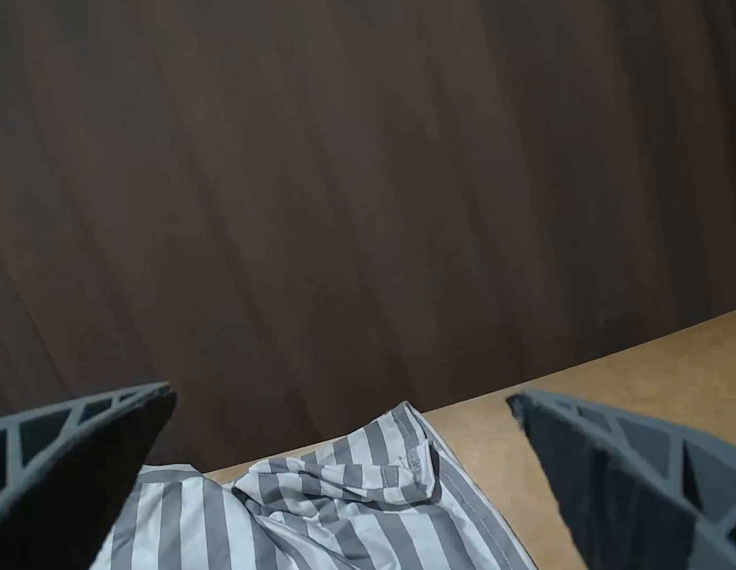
> What's the camera's distance to the surface at (259, 561)?
31.5 centimetres
> The surface at (41, 255) is how far from the camera?
95.8 centimetres
> Checking: how far is the surface at (554, 163) from my camera right now?
87.1 centimetres
> For the log: distance between the surface at (259, 561) and the surface at (420, 200)?
68.8 centimetres
> Any idea how far the surface at (234, 315) is from the surface at (554, 163)?
65.5 centimetres
> Find the distance between the surface at (376, 65) and the camera.
81.9 centimetres
